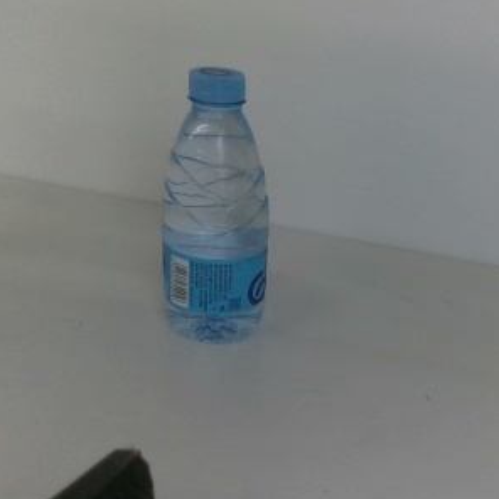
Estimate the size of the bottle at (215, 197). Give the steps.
Actual size ≈ 16.4 cm
Edges: (215, 68), (215, 341)
Apparent size = 341 − 68 = 273 px
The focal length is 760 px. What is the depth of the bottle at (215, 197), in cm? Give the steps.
Distance = focal length × actual size / apparent size = 760 × 16.4 / 273 = 45.7 cm
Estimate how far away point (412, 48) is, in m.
0.59
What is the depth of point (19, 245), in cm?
57.5
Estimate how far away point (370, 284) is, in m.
0.59
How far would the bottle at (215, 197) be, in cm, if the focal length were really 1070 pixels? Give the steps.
Distance = focal length × actual size / apparent size = 1070 × 16.4 / 273 = 64.3 cm
